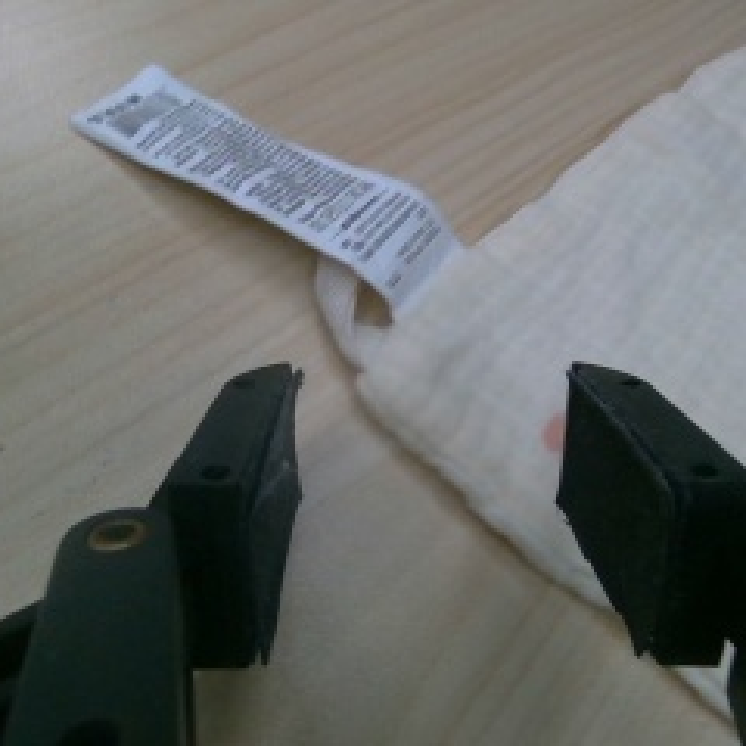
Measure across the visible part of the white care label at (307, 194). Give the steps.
Actual span ≈ 8.8 cm
Edges: (123, 88), (438, 270)
Span in pixels = √((438 - 123)² + (270 - 88)²) = 364 px
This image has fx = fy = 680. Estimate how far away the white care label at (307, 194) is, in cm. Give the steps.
Distance from the camera = focal length × actual span / span in pixels = 680 × 8.8 / 364 = 16.4 cm
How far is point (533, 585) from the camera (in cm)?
12.1
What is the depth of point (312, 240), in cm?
14.6
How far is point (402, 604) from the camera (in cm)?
11.5
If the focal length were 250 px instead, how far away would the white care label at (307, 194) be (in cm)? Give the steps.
Distance from the camera = focal length × actual span / span in pixels = 250 × 8.8 / 364 = 6.0 cm
